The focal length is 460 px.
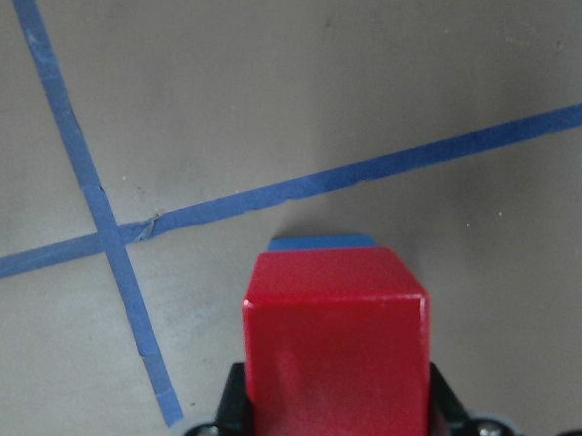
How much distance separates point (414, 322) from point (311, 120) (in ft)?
0.381

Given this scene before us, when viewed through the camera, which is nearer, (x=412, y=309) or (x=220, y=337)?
(x=412, y=309)

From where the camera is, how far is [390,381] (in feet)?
0.405

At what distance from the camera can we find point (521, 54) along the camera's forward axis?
0.200 meters

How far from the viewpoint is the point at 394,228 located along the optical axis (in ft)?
0.715

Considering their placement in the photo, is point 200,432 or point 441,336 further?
point 441,336

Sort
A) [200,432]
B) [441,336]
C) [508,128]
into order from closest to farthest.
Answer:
[200,432] → [508,128] → [441,336]

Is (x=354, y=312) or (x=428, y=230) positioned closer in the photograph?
(x=354, y=312)

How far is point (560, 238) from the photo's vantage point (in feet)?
0.713

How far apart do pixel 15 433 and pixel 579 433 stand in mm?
264

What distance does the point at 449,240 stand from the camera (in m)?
0.219

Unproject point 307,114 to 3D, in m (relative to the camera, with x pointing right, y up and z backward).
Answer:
(0.008, 0.047, -0.208)

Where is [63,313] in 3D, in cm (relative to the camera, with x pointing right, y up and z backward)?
(-11.3, -4.8, -23.1)

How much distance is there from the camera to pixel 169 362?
0.771ft

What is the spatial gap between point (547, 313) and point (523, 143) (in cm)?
8.7

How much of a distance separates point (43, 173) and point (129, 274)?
62 millimetres

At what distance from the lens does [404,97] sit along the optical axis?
0.674ft

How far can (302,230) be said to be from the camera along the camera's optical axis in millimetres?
219

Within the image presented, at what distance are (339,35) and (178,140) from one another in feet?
0.282

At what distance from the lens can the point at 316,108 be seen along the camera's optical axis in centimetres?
20.7

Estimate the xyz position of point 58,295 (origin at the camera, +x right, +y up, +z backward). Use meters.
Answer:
(-0.115, -0.038, -0.229)

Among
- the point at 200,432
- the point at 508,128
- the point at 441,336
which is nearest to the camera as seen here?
the point at 200,432

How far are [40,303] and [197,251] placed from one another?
0.276 feet
